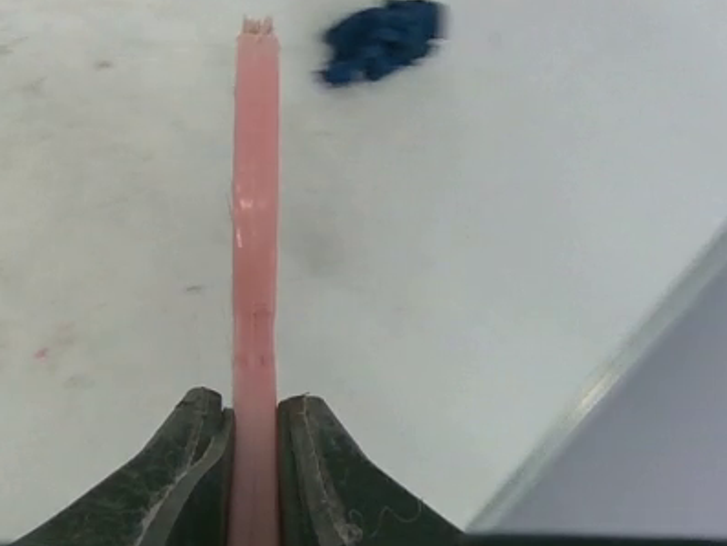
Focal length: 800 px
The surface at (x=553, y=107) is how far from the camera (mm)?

397 millimetres

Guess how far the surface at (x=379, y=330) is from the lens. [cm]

40.5 centimetres

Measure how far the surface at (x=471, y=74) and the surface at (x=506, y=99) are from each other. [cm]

2.2 centimetres

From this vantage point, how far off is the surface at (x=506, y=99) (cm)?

38.8 centimetres

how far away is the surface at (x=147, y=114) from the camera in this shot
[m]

0.335 metres

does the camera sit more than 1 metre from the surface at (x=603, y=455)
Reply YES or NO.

NO

